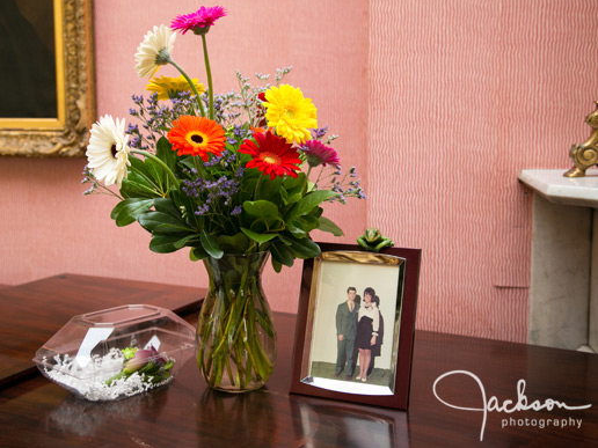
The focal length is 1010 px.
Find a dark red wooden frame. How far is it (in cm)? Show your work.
Location: (402, 336)
Edge pixels: (342, 399), (391, 248)
Apparent size = √((391 - 342)² + (399 - 248)²) = 159 px
Actual size ≈ 22.7 cm
Depth = focal length × actual size / apparent size = 1010 × 22.7 / 159 = 144.2 cm
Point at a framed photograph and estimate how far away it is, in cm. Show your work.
Location: (357, 325)
Edge pixels: (348, 399), (366, 251)
Apparent size = √((366 - 348)² + (399 - 251)²) = 149 px
Actual size ≈ 21.7 cm
Depth = focal length × actual size / apparent size = 1010 × 21.7 / 149 = 147.1 cm
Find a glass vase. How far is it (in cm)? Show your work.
Location: (235, 325)
Edge pixels: (235, 391), (236, 255)
Apparent size = √((236 - 235)² + (391 - 255)²) = 136 px
Actual size ≈ 19.7 cm
Depth = focal length × actual size / apparent size = 1010 × 19.7 / 136 = 146.3 cm
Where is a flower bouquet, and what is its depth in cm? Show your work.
Location: (220, 191)
Edge pixels: (175, 21), (269, 375)
Apparent size = √((269 - 175)² + (375 - 21)²) = 366 px
Actual size ≈ 51.8 cm
Depth = focal length × actual size / apparent size = 1010 × 51.8 / 366 = 142.9 cm
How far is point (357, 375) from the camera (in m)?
1.44
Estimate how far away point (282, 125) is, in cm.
133.5
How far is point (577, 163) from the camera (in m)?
1.88
